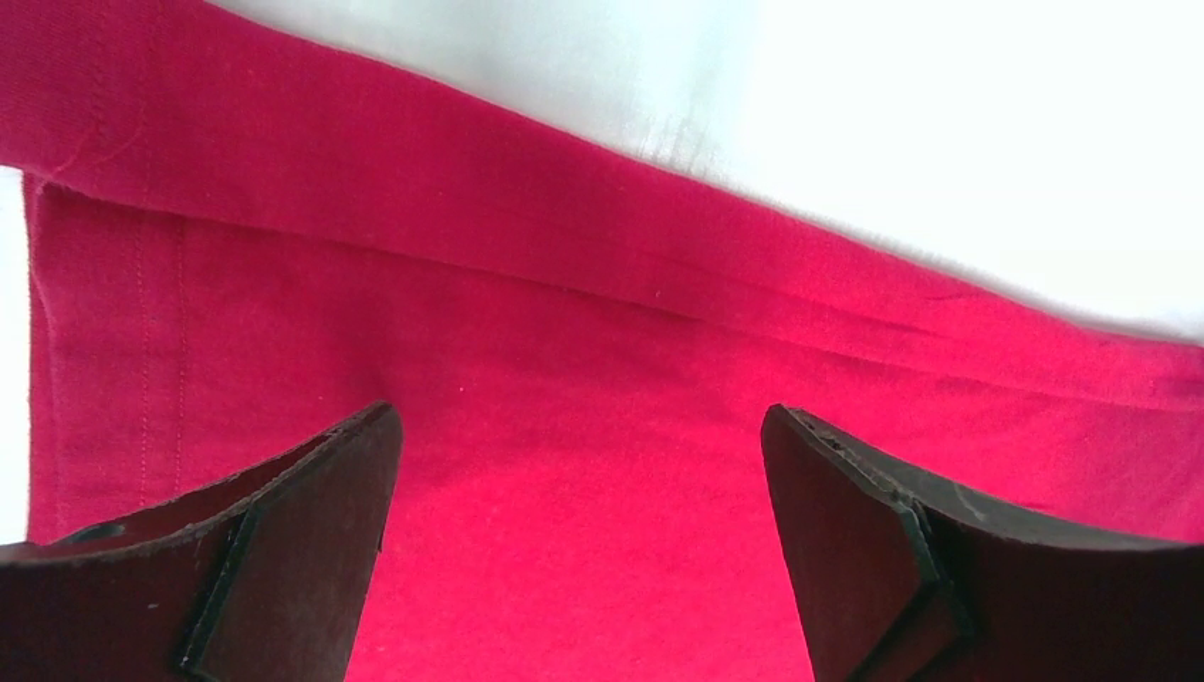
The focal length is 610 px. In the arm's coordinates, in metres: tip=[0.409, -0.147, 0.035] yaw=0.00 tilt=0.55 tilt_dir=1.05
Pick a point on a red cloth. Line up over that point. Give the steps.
Red cloth: pixel (568, 327)
Where the gripper would land: (566, 380)
Gap right in the picture ≈ 0.001 m
Gap up in the picture ≈ 0.016 m
Picture right, in the arm's axes = (cos(yaw), sin(yaw)) = (cos(0.00), sin(0.00)) = (1.000, 0.000)
Picture up, in the arm's axes = (-sin(yaw), cos(yaw)) = (0.000, 1.000)
Move = gap right × picture right + gap up × picture up = 0.001 × (1.000, 0.000) + 0.016 × (0.000, 1.000) = (0.001, 0.016) m
New position = tip + move = (0.409, -0.147) + (0.001, 0.016) = (0.410, -0.131) m
Distance to move = √(0.001² + 0.016²) = 0.016 m
Already lined up (within 0.02 m)? 0.016 < 0.02, so yes
